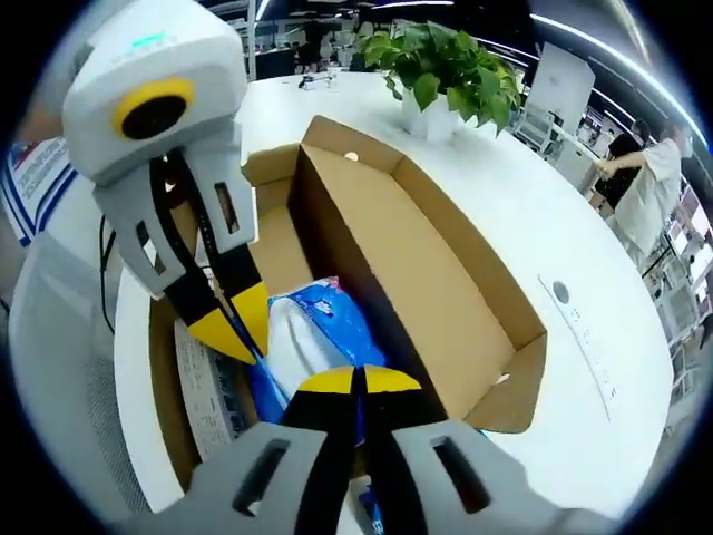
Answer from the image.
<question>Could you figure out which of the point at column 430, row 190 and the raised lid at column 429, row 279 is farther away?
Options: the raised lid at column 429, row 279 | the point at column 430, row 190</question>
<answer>the point at column 430, row 190</answer>
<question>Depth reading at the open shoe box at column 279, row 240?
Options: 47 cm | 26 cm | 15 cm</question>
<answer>26 cm</answer>
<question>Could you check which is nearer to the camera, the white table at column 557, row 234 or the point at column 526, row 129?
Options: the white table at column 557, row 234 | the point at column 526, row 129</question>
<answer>the white table at column 557, row 234</answer>
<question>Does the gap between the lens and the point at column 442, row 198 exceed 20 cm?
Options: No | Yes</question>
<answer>Yes</answer>
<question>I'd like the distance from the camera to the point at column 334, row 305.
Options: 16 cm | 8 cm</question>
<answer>16 cm</answer>
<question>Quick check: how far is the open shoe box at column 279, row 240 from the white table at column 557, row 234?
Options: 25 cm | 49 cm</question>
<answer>49 cm</answer>
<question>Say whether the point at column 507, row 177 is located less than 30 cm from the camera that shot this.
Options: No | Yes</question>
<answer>No</answer>
